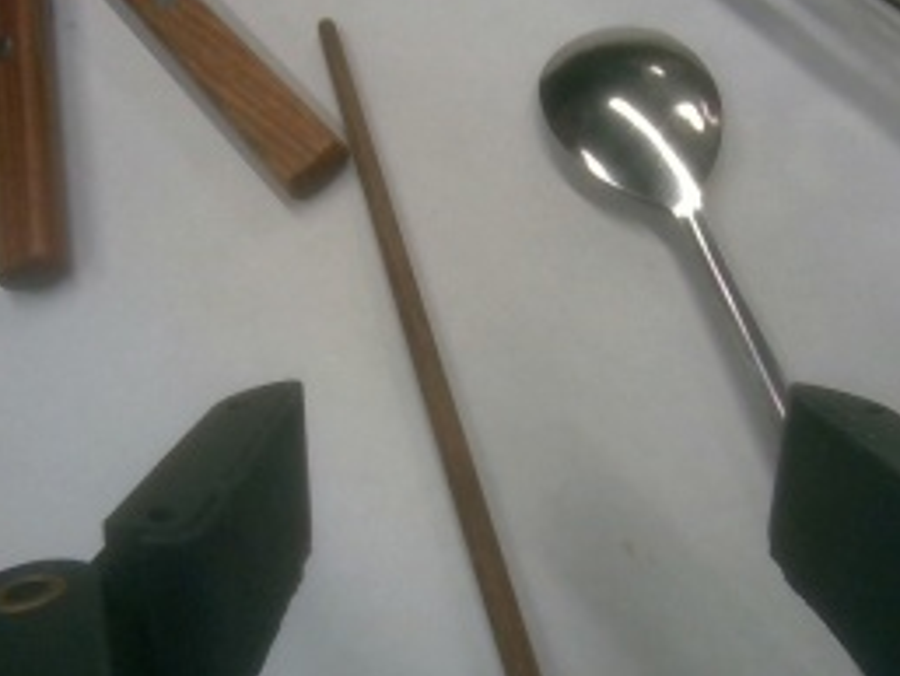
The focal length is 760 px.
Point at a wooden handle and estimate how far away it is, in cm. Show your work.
Pixel: (274, 120)
Opposite edges: (196, 83), (239, 42)
Apparent span = √((239 - 196)² + (83 - 42)²) = 59 px
True span ≈ 1.4 cm
Depth = focal length × true span / apparent span = 760 × 1.4 / 59 = 18.0 cm
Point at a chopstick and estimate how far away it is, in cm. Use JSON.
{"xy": [495, 586], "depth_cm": 14.6}
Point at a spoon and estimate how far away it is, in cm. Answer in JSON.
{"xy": [628, 92], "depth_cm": 17.1}
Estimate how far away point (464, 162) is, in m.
0.174
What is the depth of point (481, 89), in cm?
17.9
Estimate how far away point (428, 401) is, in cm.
15.8
